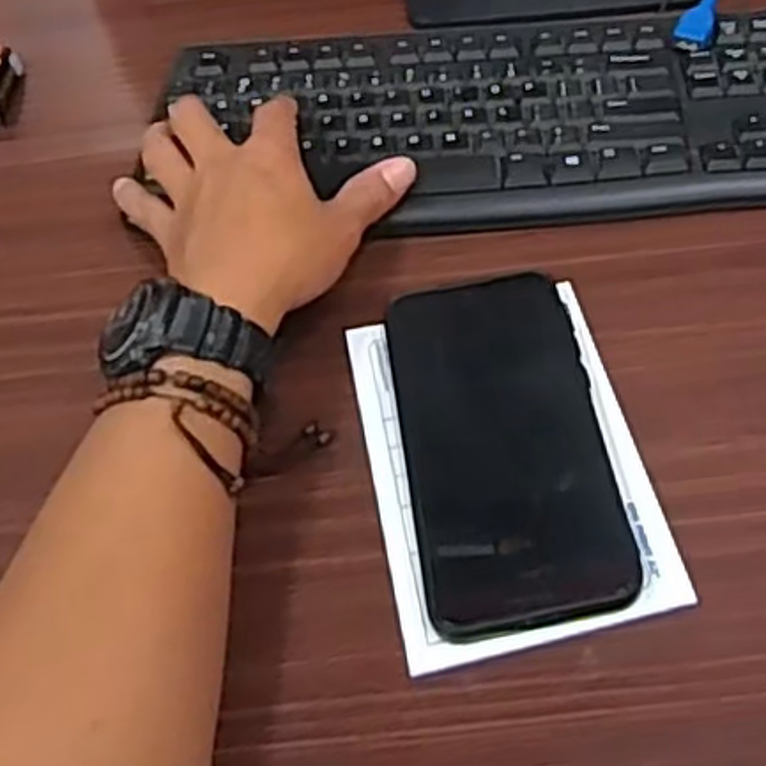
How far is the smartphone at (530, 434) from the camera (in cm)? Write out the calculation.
Opposite edges: (476, 283), (542, 629)
Physical size across the line of sight ≈ 14.2 cm
Size in the image = √((542 - 476)² + (629 - 283)²) = 352 px
Focal length ≈ 1040 px
Depth = focal length · physical size / size in the image = 1040 · 14.2 / 352 = 42.0 cm
